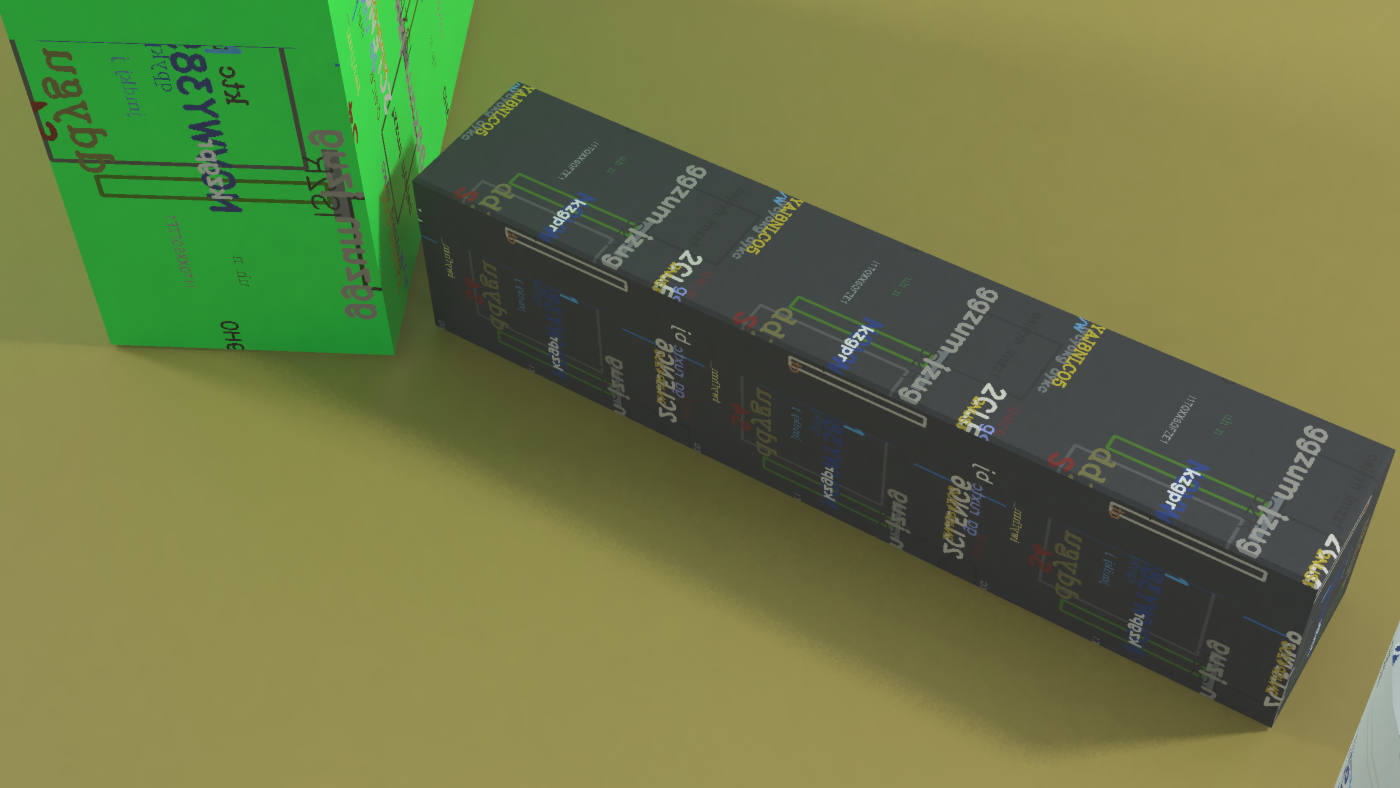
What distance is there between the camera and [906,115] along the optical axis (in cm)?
50.7

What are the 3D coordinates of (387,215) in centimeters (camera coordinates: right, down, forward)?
(-6.6, -3.8, 44.4)

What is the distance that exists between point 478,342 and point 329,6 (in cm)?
9.5

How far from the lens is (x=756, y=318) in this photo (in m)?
0.402

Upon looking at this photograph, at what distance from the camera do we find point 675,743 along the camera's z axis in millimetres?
391

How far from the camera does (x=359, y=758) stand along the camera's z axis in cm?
39.0

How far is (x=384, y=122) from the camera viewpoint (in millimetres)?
438

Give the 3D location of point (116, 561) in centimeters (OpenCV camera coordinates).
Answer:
(-11.7, 3.4, 42.2)

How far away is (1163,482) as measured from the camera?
1.223 ft

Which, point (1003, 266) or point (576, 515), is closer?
point (576, 515)

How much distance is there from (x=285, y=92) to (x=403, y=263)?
0.224 feet

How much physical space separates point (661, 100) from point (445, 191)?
0.100 meters

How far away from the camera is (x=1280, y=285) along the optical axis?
1.532ft

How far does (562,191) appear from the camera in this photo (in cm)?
42.6

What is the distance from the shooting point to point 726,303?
0.404 meters

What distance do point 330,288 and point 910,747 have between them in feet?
0.510

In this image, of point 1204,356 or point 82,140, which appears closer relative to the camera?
point 82,140

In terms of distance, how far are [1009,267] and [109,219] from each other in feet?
0.641

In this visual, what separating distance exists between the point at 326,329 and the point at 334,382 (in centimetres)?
1.2

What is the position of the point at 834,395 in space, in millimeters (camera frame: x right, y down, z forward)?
(25, 0, 398)
